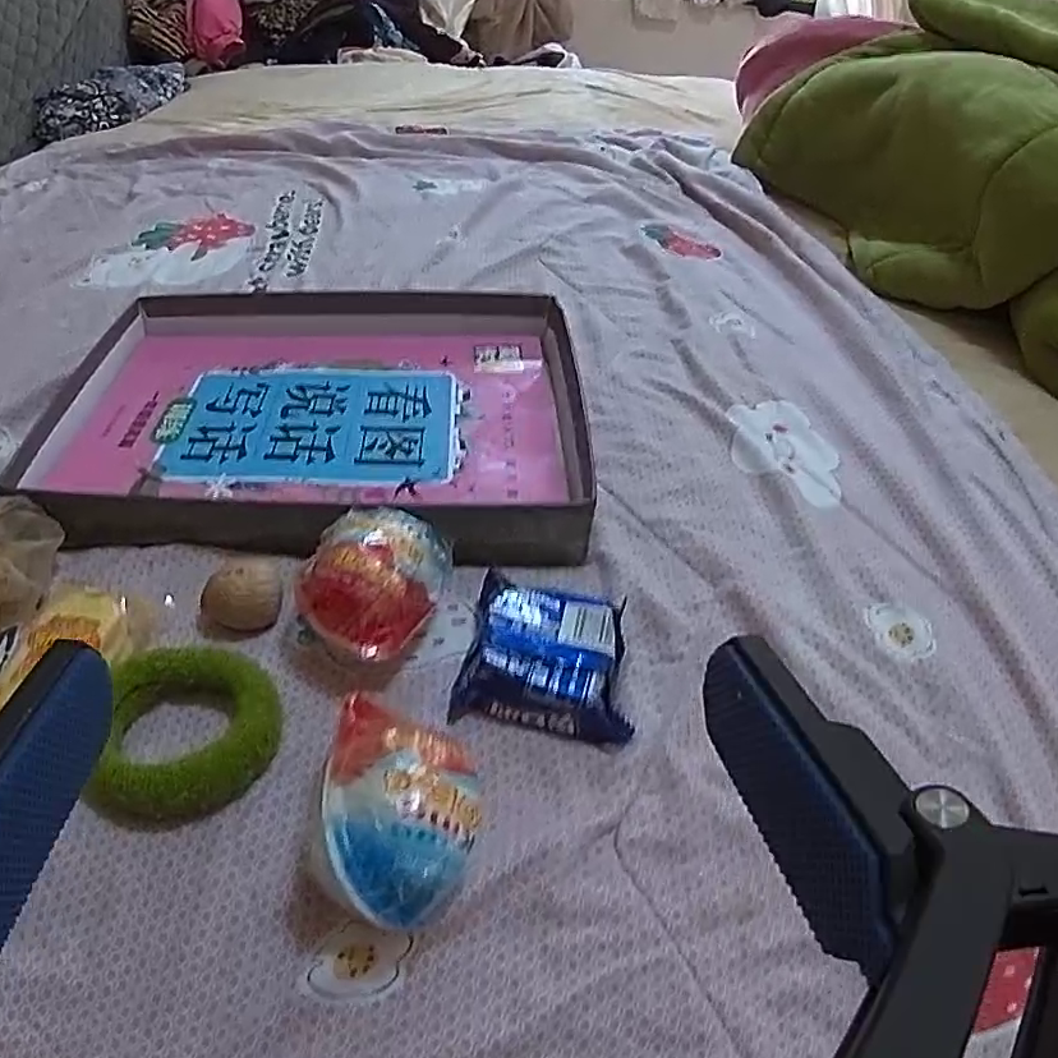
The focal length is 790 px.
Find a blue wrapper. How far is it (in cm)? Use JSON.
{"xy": [544, 654], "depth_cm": 28.0}
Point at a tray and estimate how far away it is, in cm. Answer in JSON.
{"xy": [217, 418], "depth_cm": 46.3}
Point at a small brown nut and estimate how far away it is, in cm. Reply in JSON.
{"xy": [245, 592], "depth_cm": 31.0}
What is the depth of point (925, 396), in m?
0.448
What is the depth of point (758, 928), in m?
0.195
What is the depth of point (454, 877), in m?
0.192
